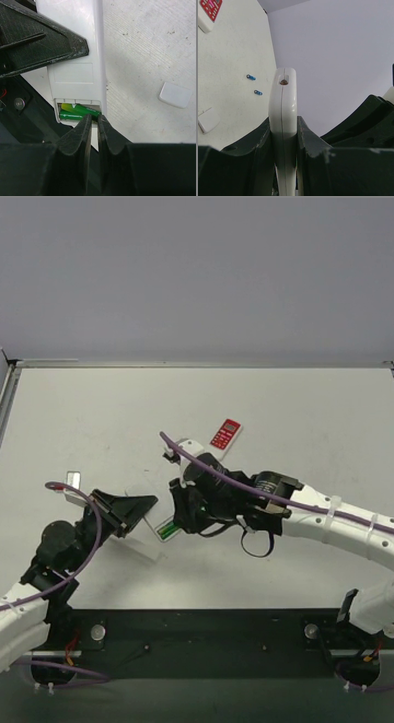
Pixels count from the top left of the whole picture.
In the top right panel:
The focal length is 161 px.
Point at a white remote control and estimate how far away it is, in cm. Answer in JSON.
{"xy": [283, 107], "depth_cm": 9.0}
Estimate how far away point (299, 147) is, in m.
0.07
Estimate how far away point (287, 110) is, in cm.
9.0
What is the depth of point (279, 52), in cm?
86.9
